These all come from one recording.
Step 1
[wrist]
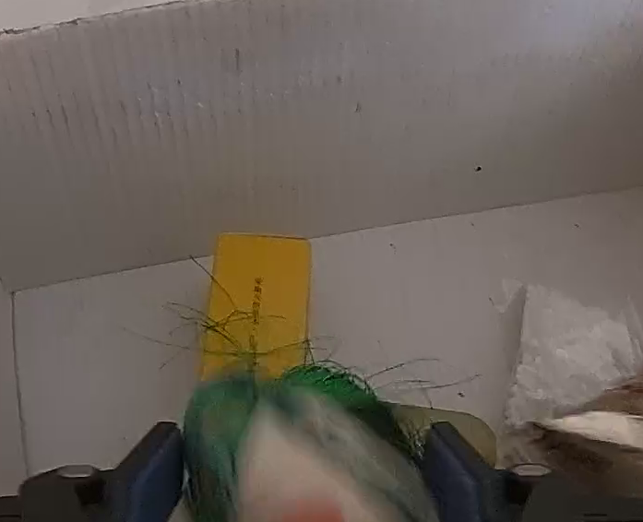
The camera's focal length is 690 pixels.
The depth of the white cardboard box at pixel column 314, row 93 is 20.6 centimeters.
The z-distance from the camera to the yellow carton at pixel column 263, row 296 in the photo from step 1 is 21.1 centimeters.
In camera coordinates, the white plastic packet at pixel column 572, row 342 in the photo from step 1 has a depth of 24.6 centimeters.
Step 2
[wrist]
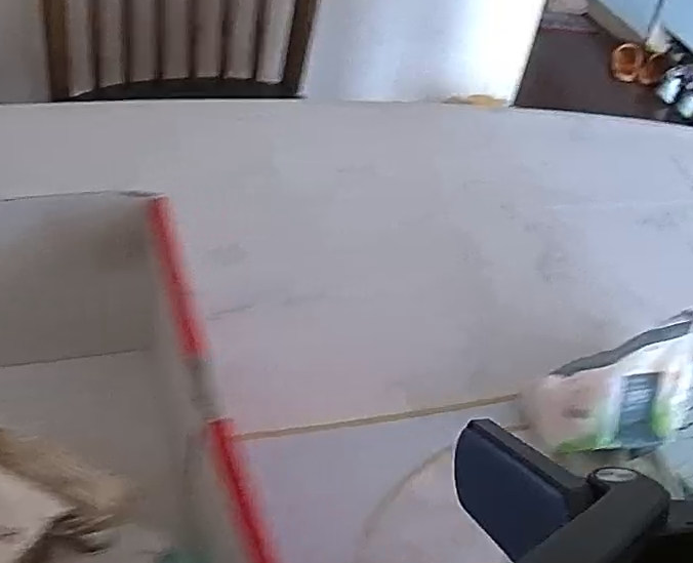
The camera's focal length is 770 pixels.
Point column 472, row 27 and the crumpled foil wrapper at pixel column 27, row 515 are 137.7 centimeters apart.
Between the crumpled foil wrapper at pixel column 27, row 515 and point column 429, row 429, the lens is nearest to the crumpled foil wrapper at pixel column 27, row 515.
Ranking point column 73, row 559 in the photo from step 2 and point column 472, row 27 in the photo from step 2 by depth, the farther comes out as point column 472, row 27 in the photo from step 2.
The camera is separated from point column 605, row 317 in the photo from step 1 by 25.4 centimeters.
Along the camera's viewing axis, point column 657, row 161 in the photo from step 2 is 67.5 centimeters out.
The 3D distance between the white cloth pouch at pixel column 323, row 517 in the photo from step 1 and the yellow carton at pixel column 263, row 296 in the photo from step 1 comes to 10.0 centimeters.
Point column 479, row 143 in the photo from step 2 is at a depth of 62.8 centimeters.
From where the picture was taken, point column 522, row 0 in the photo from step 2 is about 144.6 centimeters away.
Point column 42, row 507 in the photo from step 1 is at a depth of 8.7 centimeters.
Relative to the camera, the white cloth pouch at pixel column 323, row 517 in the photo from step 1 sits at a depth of 12.0 centimeters.
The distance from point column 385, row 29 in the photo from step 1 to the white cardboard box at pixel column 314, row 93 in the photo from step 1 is 3.0 centimeters.
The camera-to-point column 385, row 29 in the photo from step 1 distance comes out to 19.2 centimeters.
